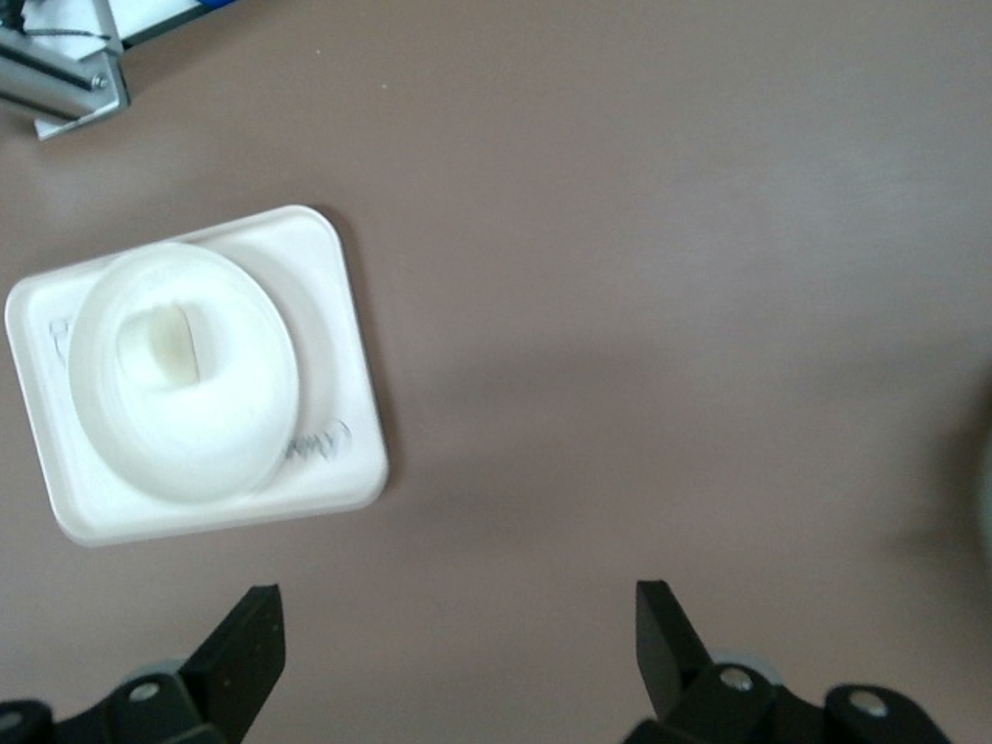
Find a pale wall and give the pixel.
I can't answer that: there isn't a pale wall in the photo.
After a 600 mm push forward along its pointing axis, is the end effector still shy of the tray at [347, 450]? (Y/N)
N.
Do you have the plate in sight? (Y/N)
Y.
